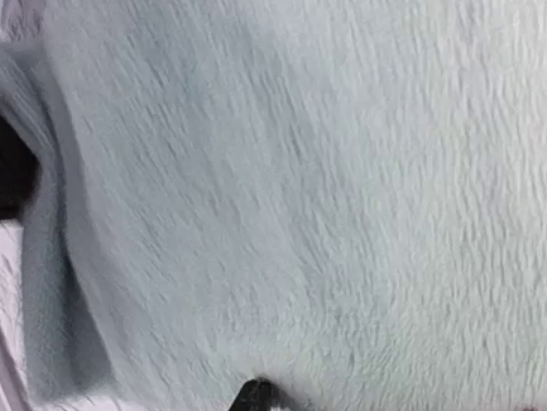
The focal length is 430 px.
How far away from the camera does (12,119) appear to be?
0.413ft

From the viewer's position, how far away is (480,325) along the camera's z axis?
0.233ft

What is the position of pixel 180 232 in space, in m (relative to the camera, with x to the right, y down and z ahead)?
(-0.022, 0.006, 0.101)

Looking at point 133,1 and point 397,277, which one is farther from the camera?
point 133,1

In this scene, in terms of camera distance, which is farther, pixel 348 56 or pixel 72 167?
pixel 72 167

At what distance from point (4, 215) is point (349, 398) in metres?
0.123

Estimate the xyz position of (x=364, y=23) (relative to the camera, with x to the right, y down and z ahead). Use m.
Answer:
(0.017, -0.033, 0.073)

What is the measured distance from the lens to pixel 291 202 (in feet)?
0.282

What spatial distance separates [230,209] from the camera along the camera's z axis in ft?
0.307

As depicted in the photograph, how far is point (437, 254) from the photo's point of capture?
7.3 cm

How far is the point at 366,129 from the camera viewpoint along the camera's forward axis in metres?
0.076

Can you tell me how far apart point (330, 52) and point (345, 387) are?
69 mm

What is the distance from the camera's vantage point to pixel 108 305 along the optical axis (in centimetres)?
12.0

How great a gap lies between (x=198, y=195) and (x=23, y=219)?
0.072 meters

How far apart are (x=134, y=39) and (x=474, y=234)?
0.091 meters

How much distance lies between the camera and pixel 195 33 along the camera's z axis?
0.302 ft

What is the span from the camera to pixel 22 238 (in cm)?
12.4

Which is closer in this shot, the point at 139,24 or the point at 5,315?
the point at 139,24

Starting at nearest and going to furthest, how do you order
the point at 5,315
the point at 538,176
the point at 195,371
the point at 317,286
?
1. the point at 538,176
2. the point at 317,286
3. the point at 195,371
4. the point at 5,315

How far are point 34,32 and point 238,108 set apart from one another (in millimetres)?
119

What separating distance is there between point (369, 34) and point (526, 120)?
3.2 centimetres

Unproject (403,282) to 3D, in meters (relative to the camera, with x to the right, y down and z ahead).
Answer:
(0.024, 0.015, 0.077)

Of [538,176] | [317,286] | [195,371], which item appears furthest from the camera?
[195,371]
